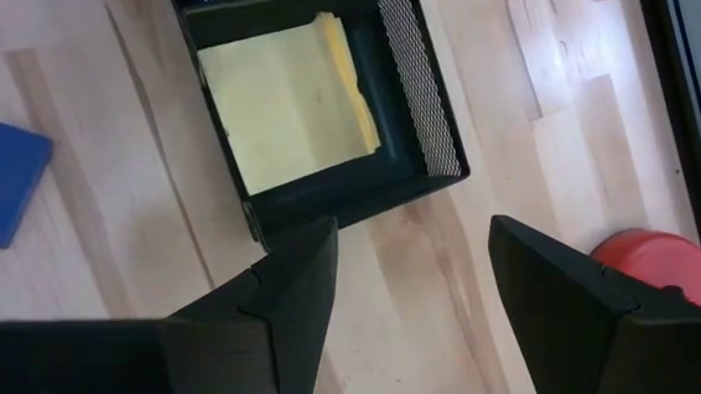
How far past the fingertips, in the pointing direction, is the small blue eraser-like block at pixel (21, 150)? 6.5 cm
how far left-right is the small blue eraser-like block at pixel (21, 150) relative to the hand left 16.4 cm
